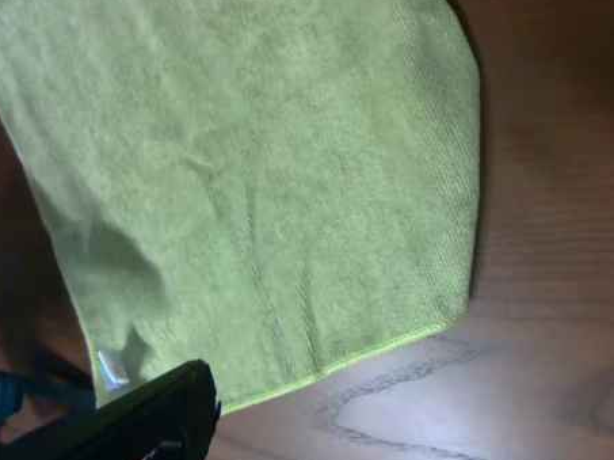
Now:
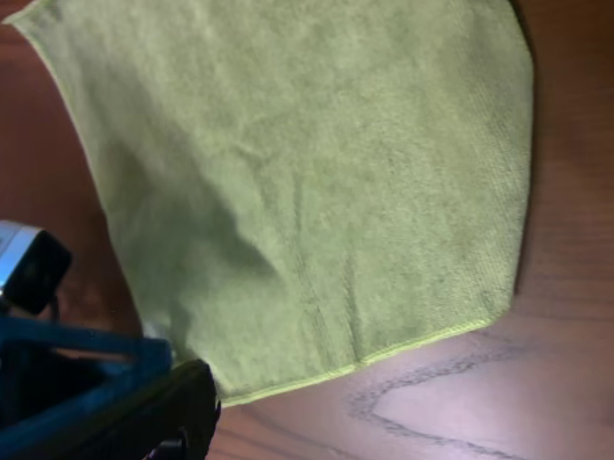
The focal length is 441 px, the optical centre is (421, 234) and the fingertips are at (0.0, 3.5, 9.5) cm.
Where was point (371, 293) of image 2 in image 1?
[328, 302]
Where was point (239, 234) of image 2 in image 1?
[191, 248]
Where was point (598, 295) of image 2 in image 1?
[549, 294]
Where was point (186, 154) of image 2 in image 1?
[133, 167]
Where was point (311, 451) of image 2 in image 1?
out of view
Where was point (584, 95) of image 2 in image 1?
[529, 100]
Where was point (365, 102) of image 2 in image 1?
[316, 111]
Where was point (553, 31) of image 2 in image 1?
[497, 39]
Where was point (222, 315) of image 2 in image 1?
[177, 332]
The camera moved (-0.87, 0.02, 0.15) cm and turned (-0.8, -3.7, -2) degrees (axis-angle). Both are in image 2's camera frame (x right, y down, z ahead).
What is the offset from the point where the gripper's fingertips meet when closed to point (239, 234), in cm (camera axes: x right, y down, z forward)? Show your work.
Same point in image 1: (191, 248)
Lens distortion: small
With the camera's turn undone = (191, 248) rotated by (0.8, 3.7, 2) degrees = (226, 234)
Parallax in x = 226 − 239 = -13 px
Pixels from centre = 226 − 421 = -195 px
Depth = (focal length × move right − pixels from centre × move ahead) ÷ parallax = (441 × (-0.87) − (-195) × 0.15) ÷ (-13) = (-383.67 − (-29.25)) ÷ (-13) = -354.42 ÷ (-13) = 27.3 cm
Right of the camera = (x − centre x) × depth ÷ focal length = (239 − 421) × 27.3 ÷ 441 = -11.3 cm
Down from the camera = (y − centre y) × depth ÷ focal length = (234 − 234) × 27.3 ÷ 441 = 0.0 cm
From the fingertips = (right, down, depth) − fingertips = (-11.3, 0.0, 27.3) − (0.0, 3.5, 9.5) = (-11.3, -3.5, 17.8) cm
Between the fingers? no
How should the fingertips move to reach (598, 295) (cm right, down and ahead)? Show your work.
Same point in image 1: (549, 294)
Lens distortion: small
With the camera's turn undone = (549, 294) rotated by (0.8, 3.7, 2) degrees = (578, 294)
Parallax in x = 578 − 598 = -20 px
Pixels from centre = 578 − 421 = 157 px
Depth = (focal length × move right − pixels from centre × move ahead) ÷ parallax = (441 × (-0.87) − 157 × 0.15) ÷ (-20) = (-383.67 − 23.55) ÷ (-20) = -407.22 ÷ (-20) = 20.4 cm
Right of the camera = (x − centre x) × depth ÷ focal length = (598 − 421) × 20.4 ÷ 441 = 8.2 cm
Down from the camera = (y − centre y) × depth ÷ focal length = (295 − 234) × 20.4 ÷ 441 = 2.8 cm
From the fingertips = (right, down, depth) − fingertips = (8.2, 2.8, 20.4) − (0.0, 3.5, 9.5) = (8.2, -0.7, 10.9) cm
Between the fingers? no
